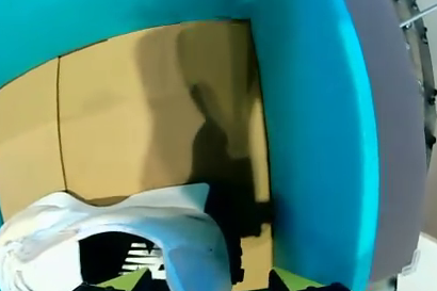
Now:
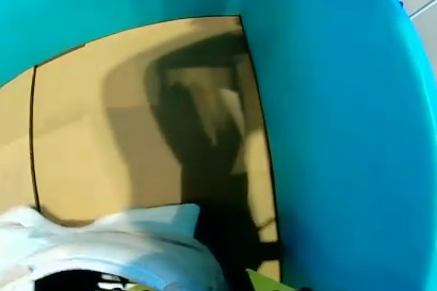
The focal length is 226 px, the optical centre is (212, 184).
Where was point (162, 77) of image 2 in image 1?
[179, 71]
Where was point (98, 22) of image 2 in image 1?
[120, 21]
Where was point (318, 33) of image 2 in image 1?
[305, 59]
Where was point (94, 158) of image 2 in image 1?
[118, 141]
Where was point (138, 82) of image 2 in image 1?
[157, 76]
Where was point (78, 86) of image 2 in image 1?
[102, 77]
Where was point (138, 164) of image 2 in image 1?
[157, 147]
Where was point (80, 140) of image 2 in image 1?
[105, 125]
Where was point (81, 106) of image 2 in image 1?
[106, 95]
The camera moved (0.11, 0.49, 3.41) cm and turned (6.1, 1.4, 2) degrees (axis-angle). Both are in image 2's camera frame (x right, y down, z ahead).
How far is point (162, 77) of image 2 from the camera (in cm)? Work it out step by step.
Same point in image 1: (179, 71)
Lens distortion: too large to triangulate
Depth ≈ 16.2 cm
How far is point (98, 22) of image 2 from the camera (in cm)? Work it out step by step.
Same point in image 1: (120, 21)
Lens distortion: too large to triangulate
Depth ≈ 13.7 cm
